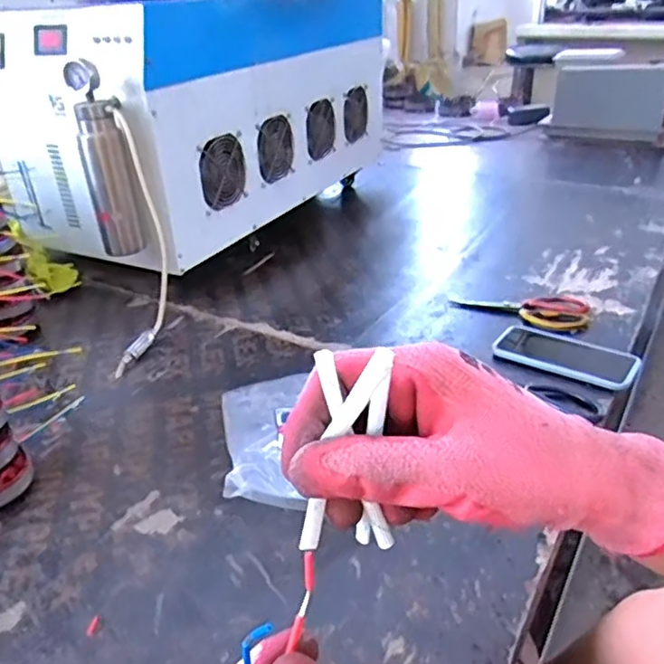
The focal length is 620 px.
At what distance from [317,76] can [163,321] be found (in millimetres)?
583

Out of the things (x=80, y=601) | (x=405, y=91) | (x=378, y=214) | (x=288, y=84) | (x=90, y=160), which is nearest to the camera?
(x=80, y=601)

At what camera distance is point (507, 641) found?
0.464m

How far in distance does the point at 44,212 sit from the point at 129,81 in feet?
0.975

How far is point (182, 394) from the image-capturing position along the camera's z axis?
767mm

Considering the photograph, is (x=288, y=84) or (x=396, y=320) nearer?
(x=396, y=320)

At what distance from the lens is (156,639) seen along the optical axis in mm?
482

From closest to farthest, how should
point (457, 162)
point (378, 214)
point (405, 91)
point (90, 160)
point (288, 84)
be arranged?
point (90, 160) < point (288, 84) < point (378, 214) < point (457, 162) < point (405, 91)

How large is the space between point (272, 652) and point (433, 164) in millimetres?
1536

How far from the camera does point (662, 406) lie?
1.443 meters

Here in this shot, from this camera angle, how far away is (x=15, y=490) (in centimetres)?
62.2

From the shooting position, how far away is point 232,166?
3.352 ft

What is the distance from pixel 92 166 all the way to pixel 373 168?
2.692 ft

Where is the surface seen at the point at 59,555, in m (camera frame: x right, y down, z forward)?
(-0.243, 0.200, 0.557)

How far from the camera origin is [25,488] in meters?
0.631

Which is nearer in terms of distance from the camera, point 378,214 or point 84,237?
point 84,237

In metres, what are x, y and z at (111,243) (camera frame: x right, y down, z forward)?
(-0.319, -0.128, 0.903)

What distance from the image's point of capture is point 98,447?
695mm

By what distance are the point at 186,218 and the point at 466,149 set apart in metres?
1.019

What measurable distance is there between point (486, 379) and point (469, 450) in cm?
3.0

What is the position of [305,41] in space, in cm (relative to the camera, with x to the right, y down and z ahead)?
(-4.7, -50.8, 109.2)

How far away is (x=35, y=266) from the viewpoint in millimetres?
995

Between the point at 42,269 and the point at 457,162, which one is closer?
the point at 42,269
